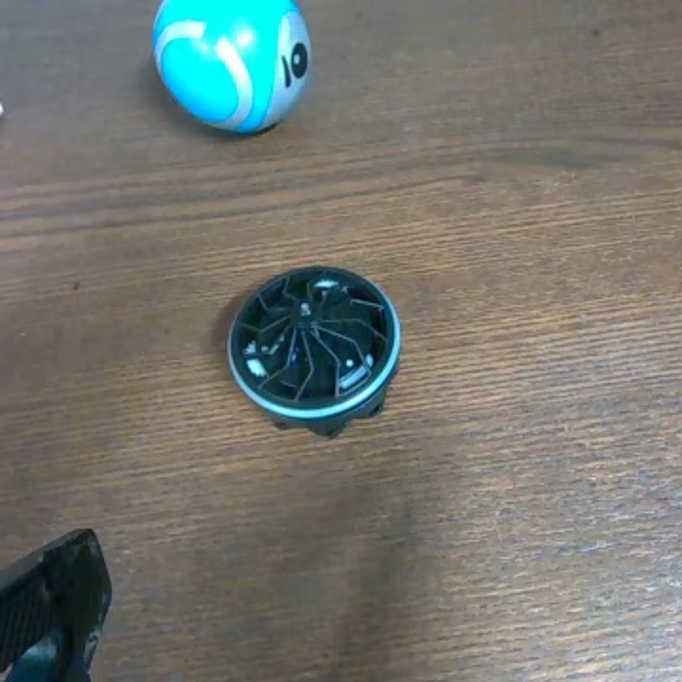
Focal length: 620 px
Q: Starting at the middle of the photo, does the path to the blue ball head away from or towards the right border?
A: Away from
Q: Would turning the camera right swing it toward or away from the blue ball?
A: Away from
